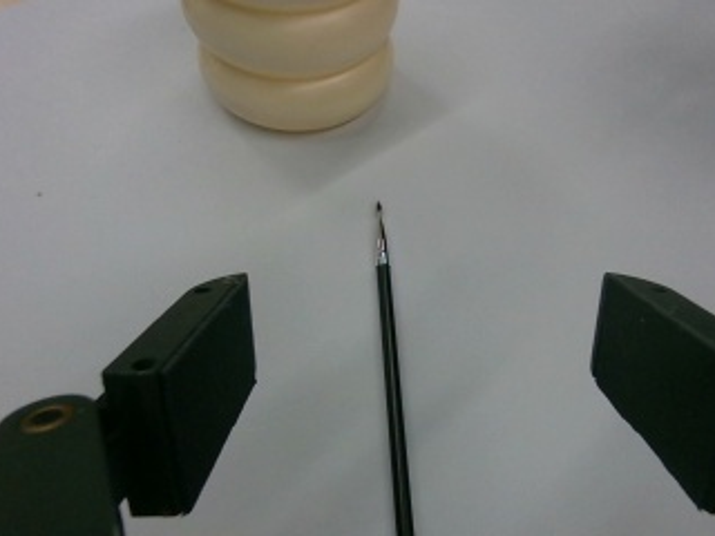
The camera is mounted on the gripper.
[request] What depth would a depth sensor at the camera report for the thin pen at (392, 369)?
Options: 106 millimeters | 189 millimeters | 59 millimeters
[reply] 189 millimeters
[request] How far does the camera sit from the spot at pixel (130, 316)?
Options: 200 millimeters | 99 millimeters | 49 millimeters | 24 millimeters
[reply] 200 millimeters
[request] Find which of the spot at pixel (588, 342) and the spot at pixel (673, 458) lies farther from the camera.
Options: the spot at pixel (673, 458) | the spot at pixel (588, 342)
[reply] the spot at pixel (588, 342)
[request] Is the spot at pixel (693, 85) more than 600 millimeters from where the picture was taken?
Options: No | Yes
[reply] No
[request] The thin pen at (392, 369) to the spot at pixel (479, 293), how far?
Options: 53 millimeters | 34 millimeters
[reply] 53 millimeters
